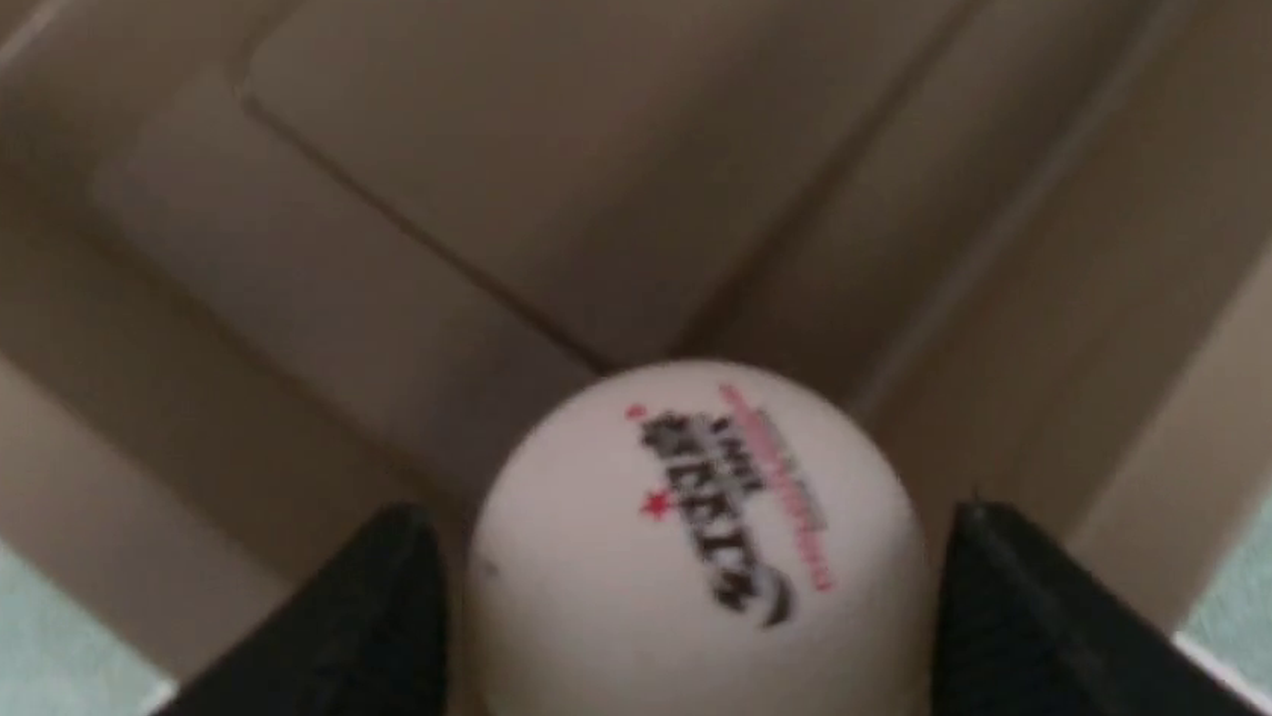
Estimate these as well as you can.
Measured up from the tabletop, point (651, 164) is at 0.000 metres.
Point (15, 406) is 0.088 metres above the tabletop.
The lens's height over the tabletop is 0.225 metres.
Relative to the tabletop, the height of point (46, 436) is 0.088 metres.
